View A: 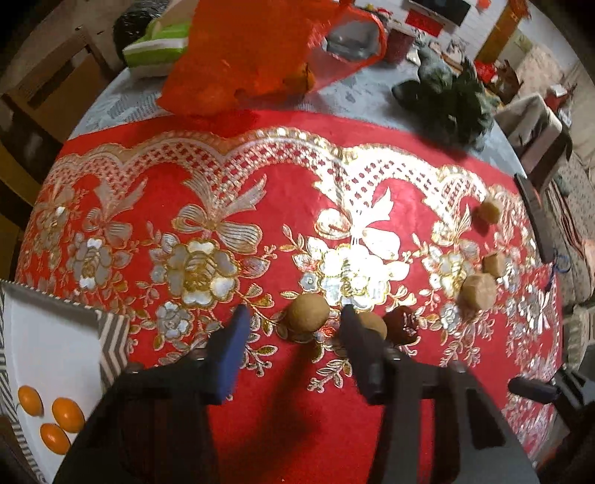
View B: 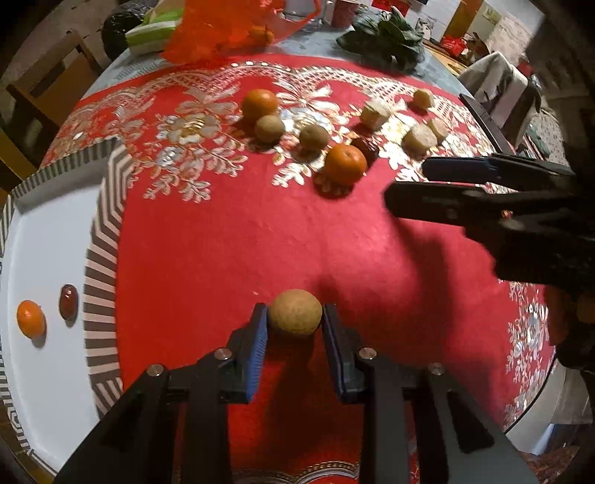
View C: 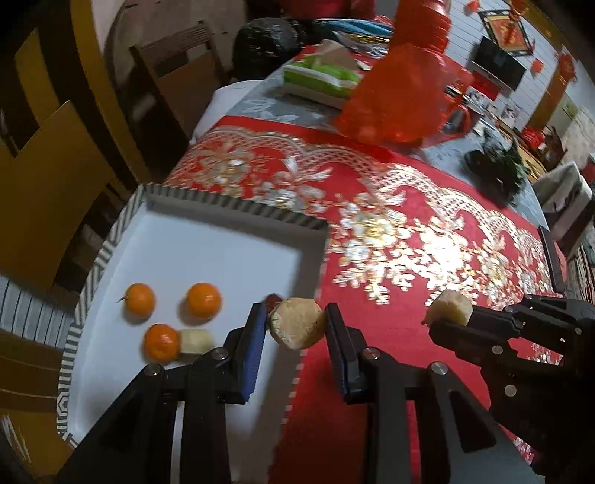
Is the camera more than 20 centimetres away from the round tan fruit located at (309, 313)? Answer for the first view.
Nope
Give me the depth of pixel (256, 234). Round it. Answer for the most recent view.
23 centimetres
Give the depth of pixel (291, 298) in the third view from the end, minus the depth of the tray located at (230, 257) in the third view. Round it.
-7 centimetres
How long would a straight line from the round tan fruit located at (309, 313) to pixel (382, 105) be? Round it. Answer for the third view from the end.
28 centimetres
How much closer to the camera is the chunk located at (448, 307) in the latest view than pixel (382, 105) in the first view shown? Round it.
13 centimetres
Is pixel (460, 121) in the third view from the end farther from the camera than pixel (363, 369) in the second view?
Yep
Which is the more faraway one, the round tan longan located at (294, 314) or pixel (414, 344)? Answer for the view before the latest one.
Pixel (414, 344)
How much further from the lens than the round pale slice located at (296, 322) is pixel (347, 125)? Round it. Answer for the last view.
19 centimetres
